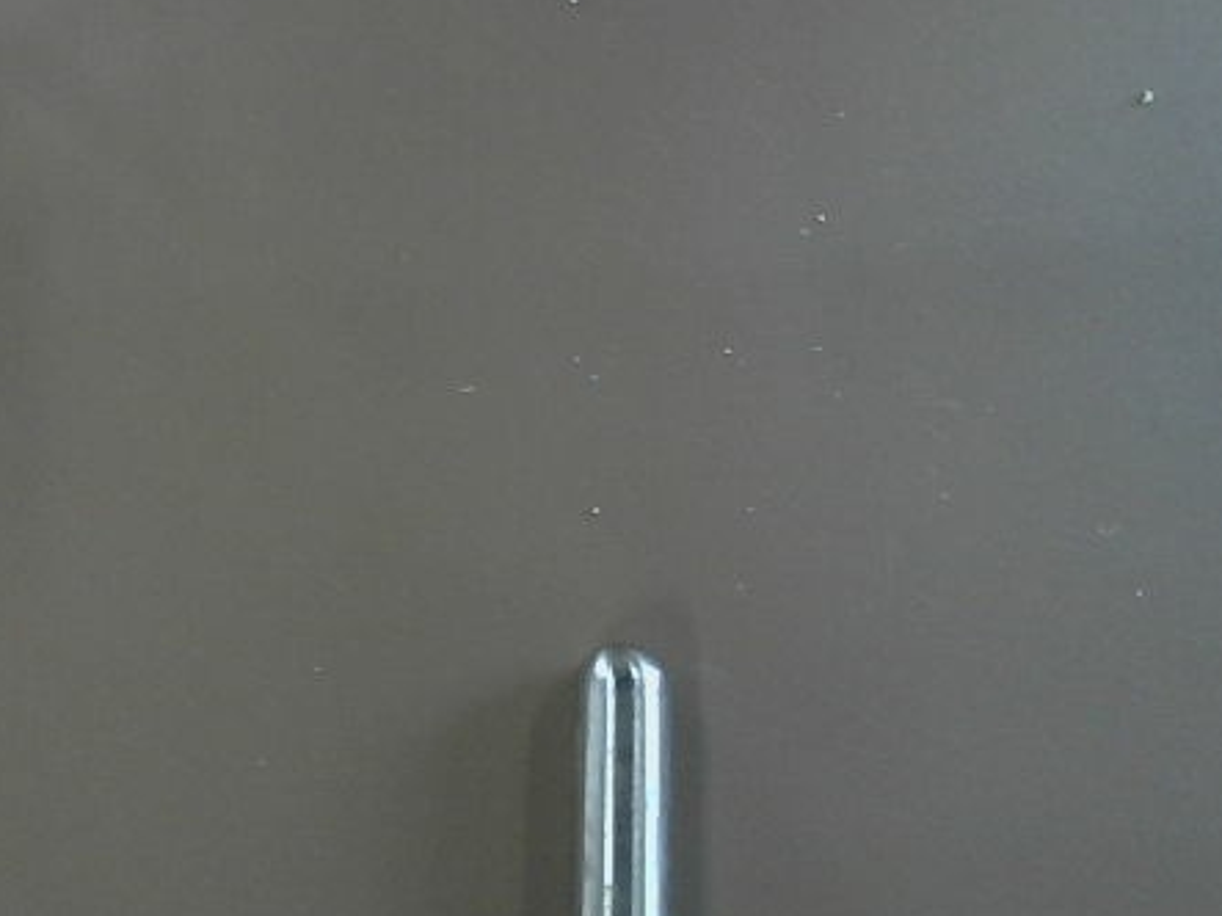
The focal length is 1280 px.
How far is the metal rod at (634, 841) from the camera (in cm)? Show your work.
Real size ≈ 2.0 cm
Endpoints: (582, 841), (664, 842)
Size in pixels = √((664 − 582)² + (842 − 841)²) = 82 px
Depth = focal length × real size ÷ size in pixels = 1280 × 2.0 ÷ 82 = 31.2 cm
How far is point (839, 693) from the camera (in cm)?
34.4
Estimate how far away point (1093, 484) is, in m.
0.360
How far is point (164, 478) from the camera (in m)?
0.346
